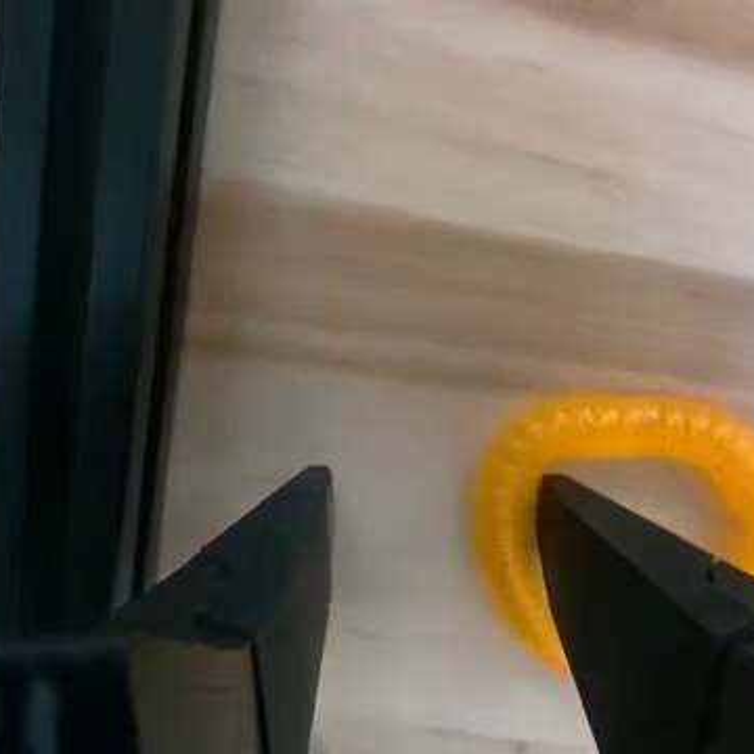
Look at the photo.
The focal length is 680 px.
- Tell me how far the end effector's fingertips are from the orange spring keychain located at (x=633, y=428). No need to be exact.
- around 3cm
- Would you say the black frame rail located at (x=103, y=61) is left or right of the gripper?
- left
